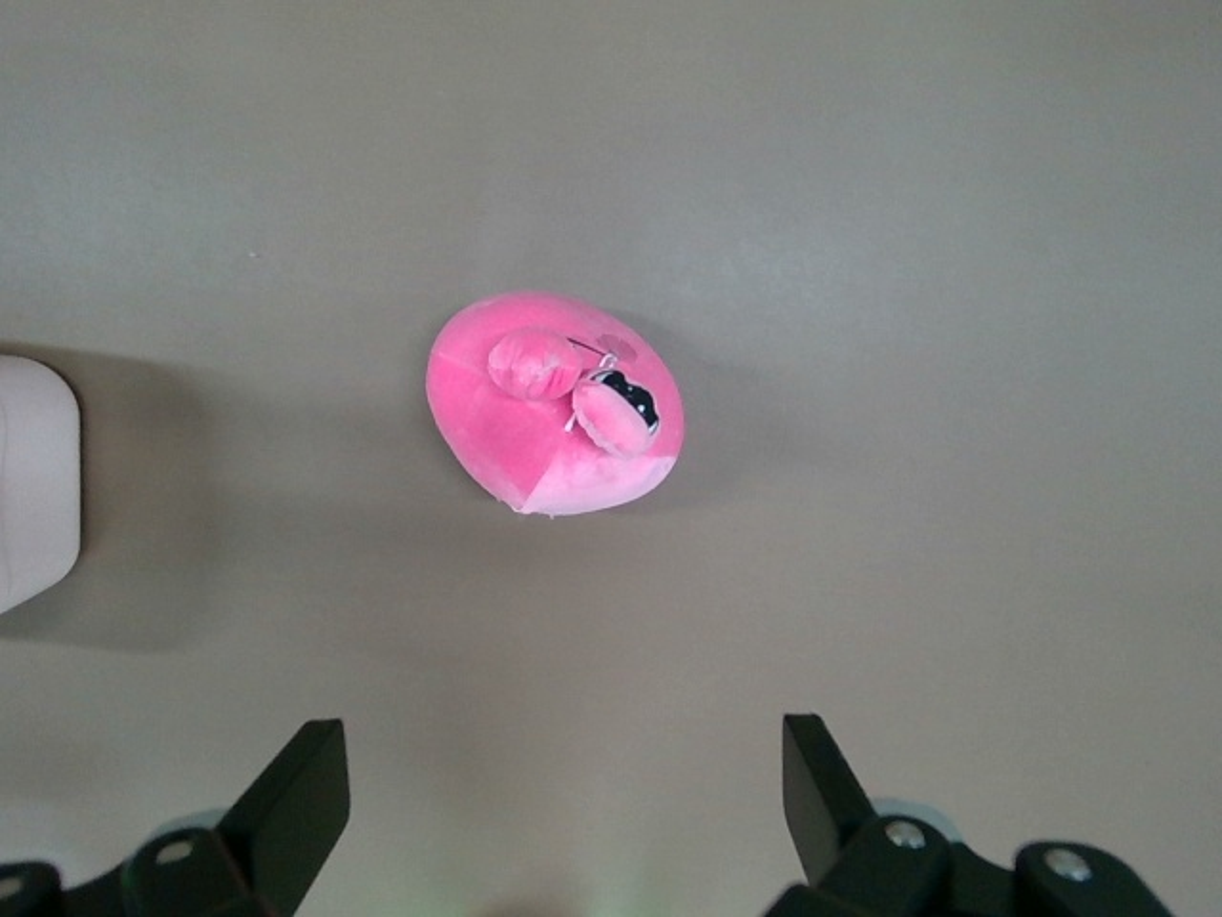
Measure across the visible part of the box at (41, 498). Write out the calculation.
Physical span ≈ 17.9 cm
Edge pixels: (41, 363), (41, 591)
Span in pixels = 591 - 363 = 228 px
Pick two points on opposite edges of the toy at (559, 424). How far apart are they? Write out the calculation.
Physical span ≈ 15.4 cm
Edge pixels: (533, 293), (577, 514)
Span in pixels = sqrt((577 - 533)^2 + (514 - 293)^2) = 225 px
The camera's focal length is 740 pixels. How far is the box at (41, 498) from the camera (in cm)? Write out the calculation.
Distance = focal length * physical span / span in pixels = 740 * 17.9 / 228 = 58.1 cm
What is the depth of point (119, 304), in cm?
59.4
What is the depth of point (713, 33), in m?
0.550
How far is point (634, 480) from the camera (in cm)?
49.6
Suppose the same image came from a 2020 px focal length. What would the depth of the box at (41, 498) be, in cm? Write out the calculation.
Distance = focal length * physical span / span in pixels = 2020 * 17.9 / 228 = 158.6 cm
